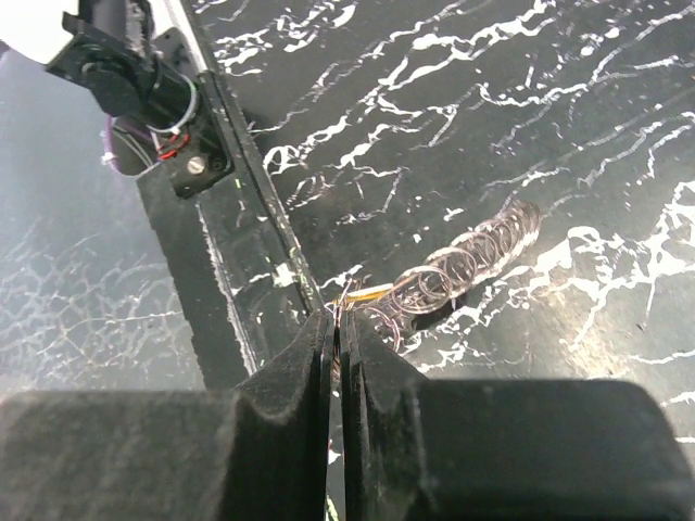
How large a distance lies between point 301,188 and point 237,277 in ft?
0.34

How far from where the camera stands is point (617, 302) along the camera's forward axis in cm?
30.0

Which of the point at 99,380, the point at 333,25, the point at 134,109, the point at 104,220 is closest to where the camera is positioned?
the point at 134,109

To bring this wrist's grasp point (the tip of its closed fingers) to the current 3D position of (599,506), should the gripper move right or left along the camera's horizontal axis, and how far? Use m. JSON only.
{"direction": "right", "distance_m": 0.025}

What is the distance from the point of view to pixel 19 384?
1.563ft

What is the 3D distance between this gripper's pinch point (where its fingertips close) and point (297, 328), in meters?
0.24

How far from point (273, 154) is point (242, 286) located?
129mm

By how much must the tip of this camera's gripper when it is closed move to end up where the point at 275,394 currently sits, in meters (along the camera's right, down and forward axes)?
(-0.005, 0.006, -0.073)

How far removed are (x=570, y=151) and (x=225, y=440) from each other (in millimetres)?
358

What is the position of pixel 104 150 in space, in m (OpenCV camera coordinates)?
(-0.281, -0.132, 0.488)

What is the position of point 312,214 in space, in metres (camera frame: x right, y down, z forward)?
(-0.033, -0.045, 0.387)

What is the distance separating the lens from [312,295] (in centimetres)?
37.9

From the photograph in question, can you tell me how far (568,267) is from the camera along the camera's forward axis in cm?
31.3

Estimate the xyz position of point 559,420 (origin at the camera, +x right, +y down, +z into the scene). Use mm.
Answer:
(16, 12, 32)

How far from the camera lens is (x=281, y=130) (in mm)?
412

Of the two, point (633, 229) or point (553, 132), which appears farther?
point (553, 132)

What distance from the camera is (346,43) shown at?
1.324ft

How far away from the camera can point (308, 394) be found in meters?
0.08

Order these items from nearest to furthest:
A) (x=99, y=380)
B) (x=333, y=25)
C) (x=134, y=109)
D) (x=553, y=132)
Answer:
(x=553, y=132)
(x=134, y=109)
(x=333, y=25)
(x=99, y=380)

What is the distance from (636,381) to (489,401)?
0.32m

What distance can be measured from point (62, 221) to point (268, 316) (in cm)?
29.7

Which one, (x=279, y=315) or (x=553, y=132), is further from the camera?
(x=279, y=315)

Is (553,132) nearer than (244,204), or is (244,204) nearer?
(553,132)

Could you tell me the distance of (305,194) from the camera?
1.288 feet

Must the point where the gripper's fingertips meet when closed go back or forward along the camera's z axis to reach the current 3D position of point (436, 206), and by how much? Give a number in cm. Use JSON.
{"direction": "forward", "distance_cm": 20.2}

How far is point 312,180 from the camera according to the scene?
0.39 meters

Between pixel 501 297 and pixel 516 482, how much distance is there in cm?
31.4
